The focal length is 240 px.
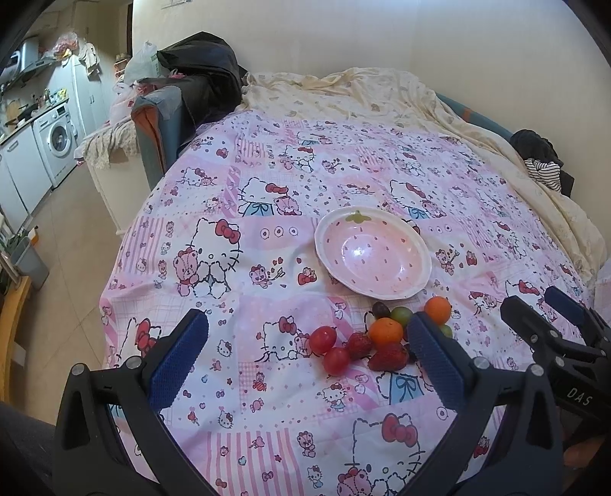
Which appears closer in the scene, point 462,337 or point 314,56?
point 462,337

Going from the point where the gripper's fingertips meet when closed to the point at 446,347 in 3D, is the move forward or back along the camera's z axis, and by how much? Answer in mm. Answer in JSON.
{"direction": "back", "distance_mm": 56}

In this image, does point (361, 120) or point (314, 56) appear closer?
point (361, 120)

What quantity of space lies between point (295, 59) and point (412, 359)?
1687 millimetres

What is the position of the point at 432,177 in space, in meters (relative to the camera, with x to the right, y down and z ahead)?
(0.352, -0.191, 0.578)

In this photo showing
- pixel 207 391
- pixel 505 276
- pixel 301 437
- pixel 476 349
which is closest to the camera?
pixel 301 437

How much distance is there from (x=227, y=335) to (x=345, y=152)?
0.547m

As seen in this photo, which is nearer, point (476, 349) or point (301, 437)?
point (301, 437)

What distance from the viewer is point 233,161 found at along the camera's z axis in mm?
478

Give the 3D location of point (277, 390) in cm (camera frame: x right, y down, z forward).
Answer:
(-3.2, 15.4, 21.3)

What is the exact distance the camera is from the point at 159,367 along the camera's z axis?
0.062 meters

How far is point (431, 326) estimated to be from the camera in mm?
90

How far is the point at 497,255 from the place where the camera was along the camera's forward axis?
37.4cm

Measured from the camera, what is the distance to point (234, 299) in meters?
0.272

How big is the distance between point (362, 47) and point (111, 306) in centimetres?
183.6

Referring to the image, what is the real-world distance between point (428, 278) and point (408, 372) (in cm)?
15.7

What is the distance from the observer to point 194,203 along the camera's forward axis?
0.363 meters

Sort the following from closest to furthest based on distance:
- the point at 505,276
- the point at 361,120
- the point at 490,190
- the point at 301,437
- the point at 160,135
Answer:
the point at 301,437, the point at 505,276, the point at 160,135, the point at 490,190, the point at 361,120

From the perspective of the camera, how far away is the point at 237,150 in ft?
1.640

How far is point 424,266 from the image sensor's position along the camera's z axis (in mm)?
354

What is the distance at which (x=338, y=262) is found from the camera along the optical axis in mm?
361

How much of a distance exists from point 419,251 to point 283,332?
271 millimetres

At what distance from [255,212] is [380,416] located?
34.1 cm

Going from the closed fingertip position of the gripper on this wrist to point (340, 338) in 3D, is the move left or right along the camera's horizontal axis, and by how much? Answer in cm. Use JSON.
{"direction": "right", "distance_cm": 4.1}

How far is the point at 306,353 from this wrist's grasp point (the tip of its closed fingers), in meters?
0.147

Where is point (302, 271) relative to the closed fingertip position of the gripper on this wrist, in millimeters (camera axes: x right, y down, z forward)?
(-6, 3, 207)

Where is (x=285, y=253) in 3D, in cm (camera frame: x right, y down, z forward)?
(-3.2, 1.3, 34.9)
